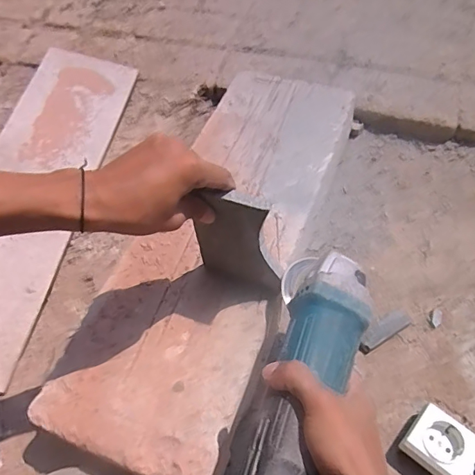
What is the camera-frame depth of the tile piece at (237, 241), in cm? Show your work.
Edges: (197, 190), (278, 292)
True size across the view: about 13.3 cm
Apparent size = sqrt((278 - 197)^2 + (292 - 190)^2) = 130 px
Focal length: about 460 px
Distance from the camera = focal length * true size / apparent size = 460 * 13.3 / 130 = 47.1 cm
